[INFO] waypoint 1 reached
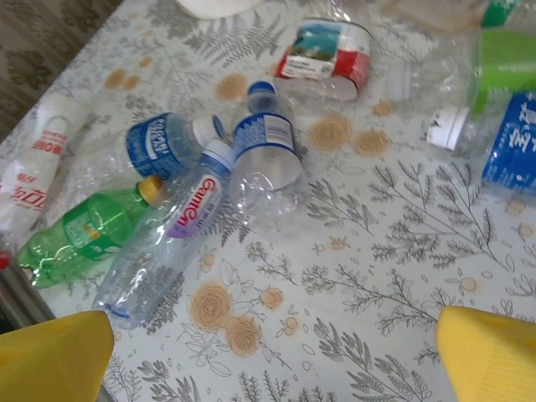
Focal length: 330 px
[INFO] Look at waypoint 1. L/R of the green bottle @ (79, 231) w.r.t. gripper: left
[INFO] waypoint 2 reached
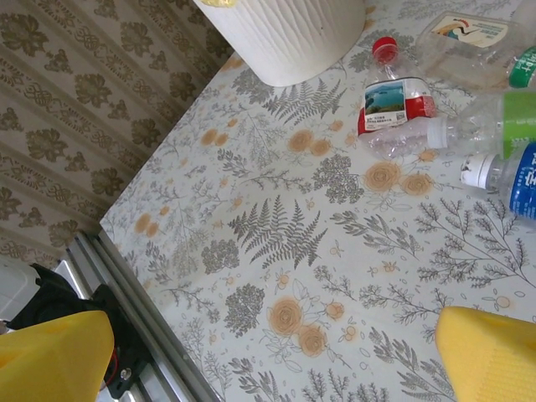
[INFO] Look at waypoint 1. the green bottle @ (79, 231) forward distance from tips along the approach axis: 0.193 meters
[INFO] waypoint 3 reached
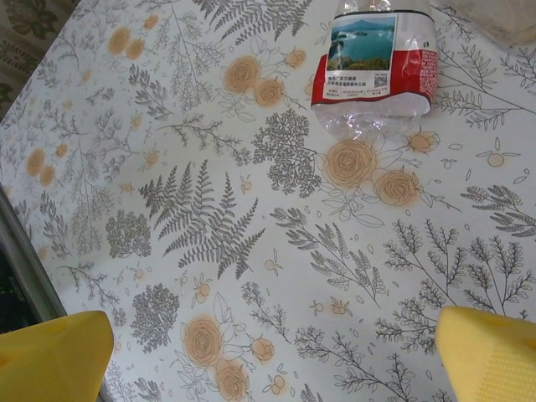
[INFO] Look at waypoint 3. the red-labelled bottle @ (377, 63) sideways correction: 0.076 meters to the right
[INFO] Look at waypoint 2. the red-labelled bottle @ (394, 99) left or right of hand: right
